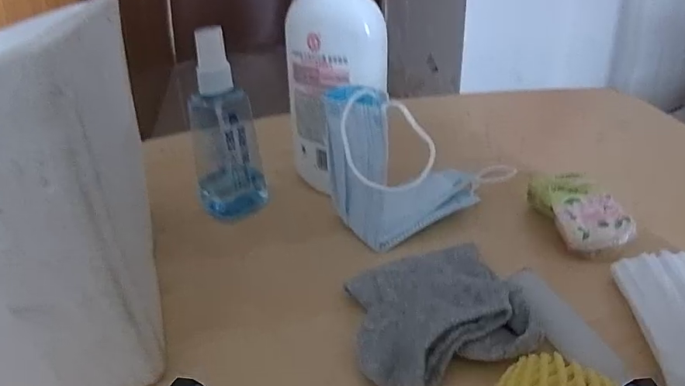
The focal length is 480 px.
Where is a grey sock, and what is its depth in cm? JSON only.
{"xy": [437, 316], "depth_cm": 21.7}
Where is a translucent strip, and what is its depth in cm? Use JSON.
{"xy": [572, 323], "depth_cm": 23.1}
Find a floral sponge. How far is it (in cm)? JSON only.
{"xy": [582, 217], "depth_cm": 29.0}
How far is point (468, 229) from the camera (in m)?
0.310
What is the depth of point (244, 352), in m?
0.220
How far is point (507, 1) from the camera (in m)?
1.520
